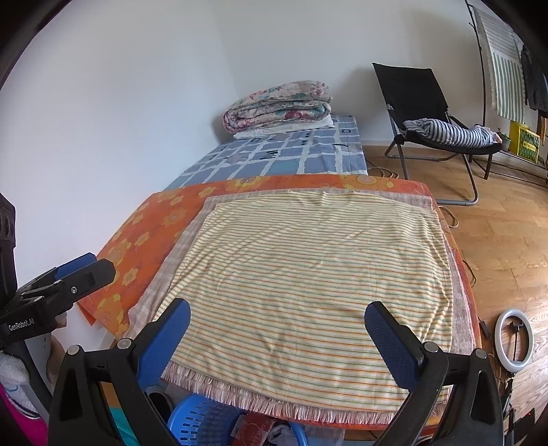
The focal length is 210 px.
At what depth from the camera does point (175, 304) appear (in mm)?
98

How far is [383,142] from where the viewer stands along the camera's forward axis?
1543mm

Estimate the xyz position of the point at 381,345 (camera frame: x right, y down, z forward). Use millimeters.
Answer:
(51, 52, 83)

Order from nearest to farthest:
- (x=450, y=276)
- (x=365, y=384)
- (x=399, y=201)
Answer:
(x=365, y=384)
(x=450, y=276)
(x=399, y=201)

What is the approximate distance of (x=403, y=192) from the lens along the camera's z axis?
0.518 meters

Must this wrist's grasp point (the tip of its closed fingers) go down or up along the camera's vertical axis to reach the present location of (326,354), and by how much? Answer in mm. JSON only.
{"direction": "down", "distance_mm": 125}

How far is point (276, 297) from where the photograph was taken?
34.2 cm

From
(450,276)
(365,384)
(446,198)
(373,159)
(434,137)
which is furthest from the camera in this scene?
(373,159)

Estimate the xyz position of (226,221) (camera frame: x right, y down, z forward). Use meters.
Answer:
(-0.127, -0.044, 0.530)

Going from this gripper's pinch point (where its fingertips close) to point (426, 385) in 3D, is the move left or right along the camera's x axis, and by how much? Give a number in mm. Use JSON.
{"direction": "right", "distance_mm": 49}

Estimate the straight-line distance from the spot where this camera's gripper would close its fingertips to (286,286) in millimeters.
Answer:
231

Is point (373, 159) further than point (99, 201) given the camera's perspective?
Yes

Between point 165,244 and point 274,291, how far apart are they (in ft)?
1.253

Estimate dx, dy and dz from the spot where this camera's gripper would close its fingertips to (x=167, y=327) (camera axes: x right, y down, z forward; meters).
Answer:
(-0.051, 0.005, -0.047)

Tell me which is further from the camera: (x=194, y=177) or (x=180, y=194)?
(x=194, y=177)

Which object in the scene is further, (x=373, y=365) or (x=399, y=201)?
(x=399, y=201)

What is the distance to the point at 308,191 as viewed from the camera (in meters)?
0.548

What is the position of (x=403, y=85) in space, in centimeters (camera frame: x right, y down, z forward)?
(92.0, -110.4, 100.4)

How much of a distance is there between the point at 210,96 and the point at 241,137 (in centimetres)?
44.2

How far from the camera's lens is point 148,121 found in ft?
2.736

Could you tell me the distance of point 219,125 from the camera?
140.9 centimetres

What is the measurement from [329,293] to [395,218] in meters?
0.245

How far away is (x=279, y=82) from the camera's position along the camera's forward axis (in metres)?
1.442

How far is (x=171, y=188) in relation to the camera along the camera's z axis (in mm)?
980

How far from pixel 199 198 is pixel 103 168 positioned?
1.689ft

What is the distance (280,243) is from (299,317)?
0.172 metres

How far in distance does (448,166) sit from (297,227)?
1566 millimetres
